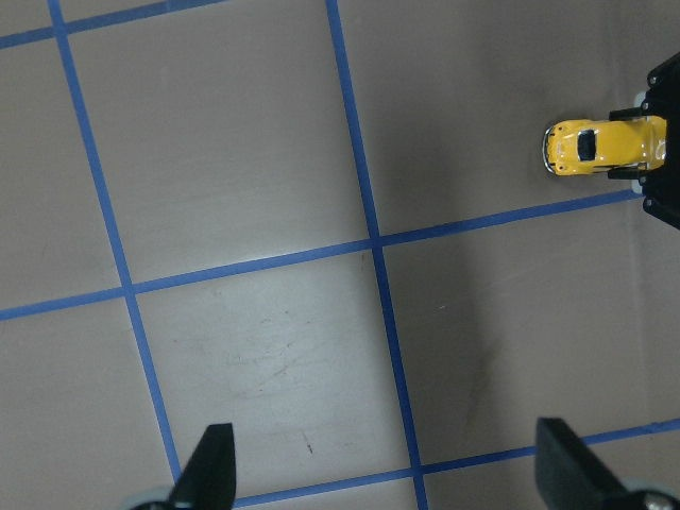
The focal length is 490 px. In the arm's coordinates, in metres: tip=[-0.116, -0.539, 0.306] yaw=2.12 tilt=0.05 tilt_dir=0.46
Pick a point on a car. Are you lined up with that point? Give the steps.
Car: at (579, 148)
Where the gripper would land: (357, 267)
Gap right in the picture: about 0.188 m
Gap up in the picture: about 0.108 m
Picture right, in the arm's axes = (cos(yaw), sin(yaw)) = (cos(2.12), sin(2.12)) = (-0.522, 0.853)
Picture up, in the arm's axes = (-sin(yaw), cos(yaw)) = (-0.853, -0.522)
Move = gap right * picture right + gap up * picture up = 0.188 * (-0.522, 0.853) + 0.108 * (-0.853, -0.522) = (-0.190, 0.104) m
Goal = tip + move = (-0.116, -0.539) + (-0.190, 0.104) = (-0.306, -0.435) m
Distance to move = sqrt((-0.190)^2 + 0.104^2) = 0.217 m
Lined up (within 0.02 m)? 0.217 >= 0.02, so no
